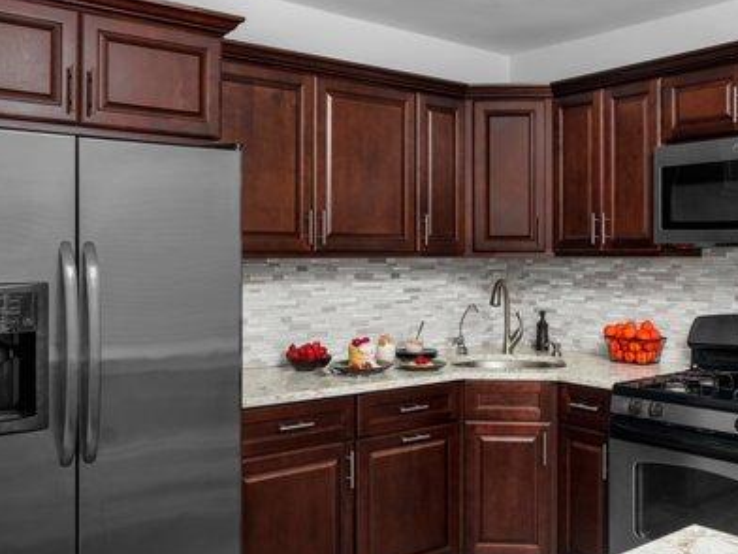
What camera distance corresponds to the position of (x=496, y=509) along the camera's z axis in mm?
3487

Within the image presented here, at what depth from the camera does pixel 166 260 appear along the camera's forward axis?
8.02ft

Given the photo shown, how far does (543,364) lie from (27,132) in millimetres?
2654

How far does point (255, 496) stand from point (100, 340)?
89 centimetres

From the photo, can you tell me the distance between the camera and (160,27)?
263 cm

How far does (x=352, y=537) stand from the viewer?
315cm

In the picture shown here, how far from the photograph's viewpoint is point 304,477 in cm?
299

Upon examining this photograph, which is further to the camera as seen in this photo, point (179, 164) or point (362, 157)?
point (362, 157)

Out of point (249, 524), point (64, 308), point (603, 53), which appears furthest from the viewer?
point (603, 53)

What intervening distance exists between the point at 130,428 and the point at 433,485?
150 centimetres

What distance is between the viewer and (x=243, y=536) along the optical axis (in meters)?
2.83

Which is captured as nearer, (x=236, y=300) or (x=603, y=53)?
(x=236, y=300)

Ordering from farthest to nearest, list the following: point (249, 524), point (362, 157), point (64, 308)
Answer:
1. point (362, 157)
2. point (249, 524)
3. point (64, 308)

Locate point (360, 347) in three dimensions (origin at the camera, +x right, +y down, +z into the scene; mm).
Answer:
(-38, 306, 3477)

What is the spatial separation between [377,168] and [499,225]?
75 centimetres

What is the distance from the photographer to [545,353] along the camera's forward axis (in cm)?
419

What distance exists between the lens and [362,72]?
3455 mm

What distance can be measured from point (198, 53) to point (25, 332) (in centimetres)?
112

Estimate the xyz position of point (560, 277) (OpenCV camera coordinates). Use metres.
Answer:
(1.02, 0.00, 4.29)

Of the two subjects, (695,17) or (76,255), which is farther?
(695,17)

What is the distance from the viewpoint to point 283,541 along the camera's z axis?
2.94 m

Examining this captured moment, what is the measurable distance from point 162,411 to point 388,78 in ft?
6.09

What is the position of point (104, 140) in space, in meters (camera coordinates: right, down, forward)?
(-0.78, -0.40, 2.33)
